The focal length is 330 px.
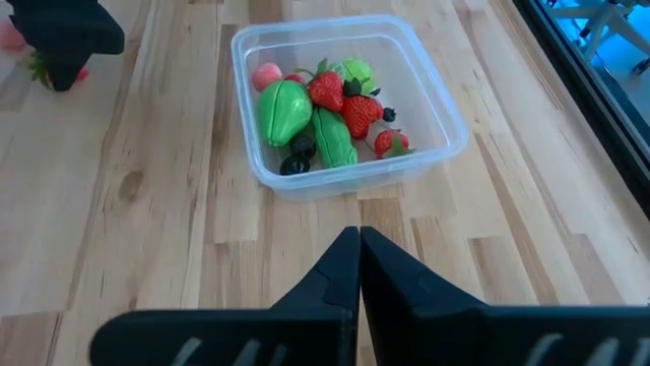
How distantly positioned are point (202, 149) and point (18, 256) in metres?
0.160

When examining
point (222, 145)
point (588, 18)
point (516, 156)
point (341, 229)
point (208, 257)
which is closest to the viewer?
point (208, 257)

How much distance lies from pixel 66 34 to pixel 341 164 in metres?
0.239

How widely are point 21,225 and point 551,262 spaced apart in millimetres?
445

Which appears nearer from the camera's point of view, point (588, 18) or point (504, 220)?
point (504, 220)

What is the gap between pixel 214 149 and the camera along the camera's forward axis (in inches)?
12.28

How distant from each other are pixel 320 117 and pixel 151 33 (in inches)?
9.57

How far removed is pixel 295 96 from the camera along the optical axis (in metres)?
0.293

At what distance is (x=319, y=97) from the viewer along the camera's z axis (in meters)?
0.296

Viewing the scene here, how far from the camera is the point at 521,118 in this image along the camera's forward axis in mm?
367

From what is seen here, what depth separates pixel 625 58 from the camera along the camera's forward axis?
6.683 ft

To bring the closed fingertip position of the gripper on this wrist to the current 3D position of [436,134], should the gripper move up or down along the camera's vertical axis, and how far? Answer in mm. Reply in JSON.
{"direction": "up", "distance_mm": 63}

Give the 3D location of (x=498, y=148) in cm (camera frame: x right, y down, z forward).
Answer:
(17.5, -3.7, 34.3)

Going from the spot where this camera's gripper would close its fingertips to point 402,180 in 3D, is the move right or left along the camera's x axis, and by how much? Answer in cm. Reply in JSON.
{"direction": "right", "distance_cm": 5.7}

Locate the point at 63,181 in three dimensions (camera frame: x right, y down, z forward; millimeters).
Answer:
(-232, -3, 283)

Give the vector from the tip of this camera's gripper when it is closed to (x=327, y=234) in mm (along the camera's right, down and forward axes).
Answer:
(-13, 24, 173)

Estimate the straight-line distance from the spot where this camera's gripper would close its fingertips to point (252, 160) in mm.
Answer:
141

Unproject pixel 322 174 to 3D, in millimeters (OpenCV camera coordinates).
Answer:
(-6, -8, 243)

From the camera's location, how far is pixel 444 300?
6.1 cm

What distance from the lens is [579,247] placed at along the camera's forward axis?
297mm

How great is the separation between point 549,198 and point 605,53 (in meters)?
2.459

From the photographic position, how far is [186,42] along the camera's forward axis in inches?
14.94

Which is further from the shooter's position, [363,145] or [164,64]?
[164,64]

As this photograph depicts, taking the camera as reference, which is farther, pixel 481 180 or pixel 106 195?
pixel 481 180

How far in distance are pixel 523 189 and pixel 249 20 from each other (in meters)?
0.368

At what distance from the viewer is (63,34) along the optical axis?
0.832ft

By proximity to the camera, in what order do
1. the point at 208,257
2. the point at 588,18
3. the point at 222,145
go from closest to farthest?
1. the point at 208,257
2. the point at 222,145
3. the point at 588,18
